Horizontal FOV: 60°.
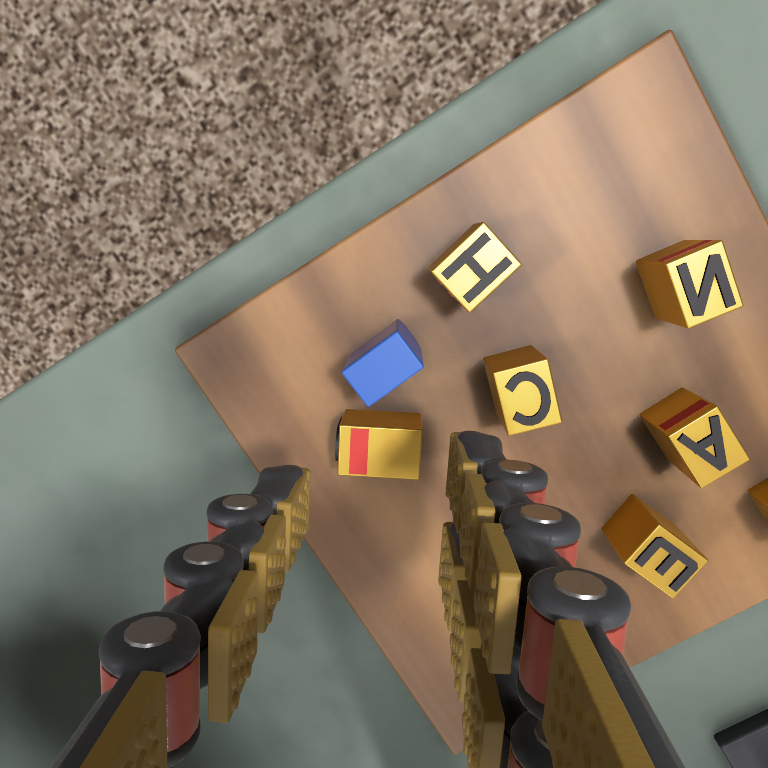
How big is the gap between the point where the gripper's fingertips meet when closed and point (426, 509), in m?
0.089

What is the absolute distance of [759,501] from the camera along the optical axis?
23.8 cm

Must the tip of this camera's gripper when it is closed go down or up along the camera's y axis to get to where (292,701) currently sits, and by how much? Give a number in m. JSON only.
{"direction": "down", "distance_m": 0.096}

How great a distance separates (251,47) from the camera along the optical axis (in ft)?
3.240

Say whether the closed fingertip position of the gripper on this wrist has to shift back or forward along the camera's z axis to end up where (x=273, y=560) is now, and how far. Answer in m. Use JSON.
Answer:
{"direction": "back", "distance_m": 0.028}

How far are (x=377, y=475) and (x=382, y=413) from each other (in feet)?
0.081

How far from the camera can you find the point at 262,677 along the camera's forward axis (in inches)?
10.96

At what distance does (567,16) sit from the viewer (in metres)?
0.965

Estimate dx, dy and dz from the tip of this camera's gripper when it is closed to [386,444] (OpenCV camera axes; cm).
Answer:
(0.3, -1.7, 5.9)

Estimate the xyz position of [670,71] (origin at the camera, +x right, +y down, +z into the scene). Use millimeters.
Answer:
(93, -102, 217)

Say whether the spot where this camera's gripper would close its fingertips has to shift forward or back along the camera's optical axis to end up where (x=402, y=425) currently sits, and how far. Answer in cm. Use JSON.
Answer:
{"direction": "forward", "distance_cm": 6.1}

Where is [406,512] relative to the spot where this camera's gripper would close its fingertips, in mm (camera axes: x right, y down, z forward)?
(11, 11, 87)

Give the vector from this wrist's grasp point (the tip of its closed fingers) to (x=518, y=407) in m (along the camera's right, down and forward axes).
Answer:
(0.046, -0.030, 0.049)

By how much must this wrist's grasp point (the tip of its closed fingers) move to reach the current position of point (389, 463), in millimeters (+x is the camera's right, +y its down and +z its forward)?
(4, -10, 60)

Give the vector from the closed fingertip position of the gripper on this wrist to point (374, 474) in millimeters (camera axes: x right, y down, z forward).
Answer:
(-1, -7, 61)

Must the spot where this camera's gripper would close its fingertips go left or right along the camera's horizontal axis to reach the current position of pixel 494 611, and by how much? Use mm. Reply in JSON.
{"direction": "right", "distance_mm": 20}

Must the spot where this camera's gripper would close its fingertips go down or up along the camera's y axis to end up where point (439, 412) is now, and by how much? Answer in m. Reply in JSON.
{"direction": "up", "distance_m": 0.027}

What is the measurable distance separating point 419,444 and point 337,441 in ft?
0.092

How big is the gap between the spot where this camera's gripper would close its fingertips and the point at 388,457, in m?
0.061

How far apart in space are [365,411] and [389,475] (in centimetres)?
2.7
